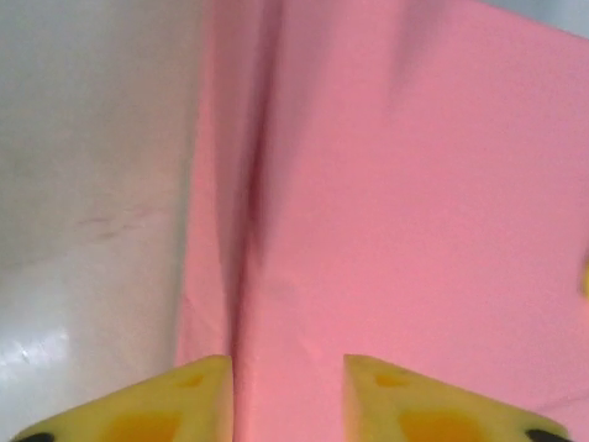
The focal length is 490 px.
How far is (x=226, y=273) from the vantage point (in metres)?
0.12

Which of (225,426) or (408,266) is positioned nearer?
(225,426)

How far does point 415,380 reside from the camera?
0.08 metres

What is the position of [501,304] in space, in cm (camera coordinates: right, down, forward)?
(7.3, 2.9, 17.3)

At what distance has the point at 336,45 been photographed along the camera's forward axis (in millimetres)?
117

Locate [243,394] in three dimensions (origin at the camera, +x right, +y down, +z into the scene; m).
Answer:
(-0.013, 0.044, 0.123)

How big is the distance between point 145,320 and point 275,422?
44 millimetres

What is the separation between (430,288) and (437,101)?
57 mm

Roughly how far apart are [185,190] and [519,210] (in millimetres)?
116

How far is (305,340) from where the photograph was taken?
0.428ft

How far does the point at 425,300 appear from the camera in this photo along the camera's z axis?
0.504 feet

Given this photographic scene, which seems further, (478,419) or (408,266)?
(408,266)

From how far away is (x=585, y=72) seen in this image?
6.84 inches

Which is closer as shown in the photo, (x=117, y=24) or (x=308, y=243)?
(x=117, y=24)

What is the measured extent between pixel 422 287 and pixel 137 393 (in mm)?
100

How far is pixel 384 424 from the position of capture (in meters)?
0.07

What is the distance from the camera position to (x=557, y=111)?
16.9 centimetres
